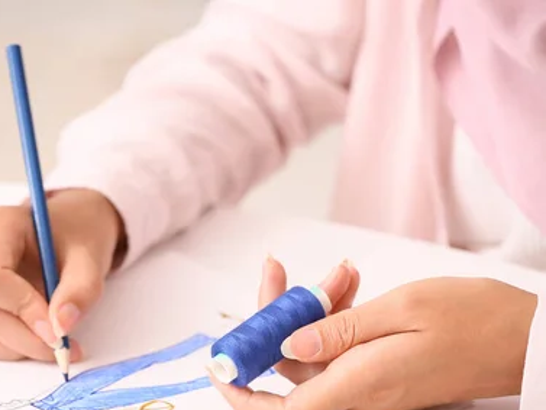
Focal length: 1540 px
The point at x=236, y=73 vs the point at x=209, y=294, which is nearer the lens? point at x=209, y=294
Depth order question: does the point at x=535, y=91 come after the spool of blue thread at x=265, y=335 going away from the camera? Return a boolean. True
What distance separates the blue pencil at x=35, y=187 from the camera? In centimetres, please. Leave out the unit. 75.2
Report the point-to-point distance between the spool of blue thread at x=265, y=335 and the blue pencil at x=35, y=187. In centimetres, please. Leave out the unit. 15.2
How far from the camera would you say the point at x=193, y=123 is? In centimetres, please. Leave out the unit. 91.5
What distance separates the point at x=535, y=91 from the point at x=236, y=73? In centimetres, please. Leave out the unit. 19.0
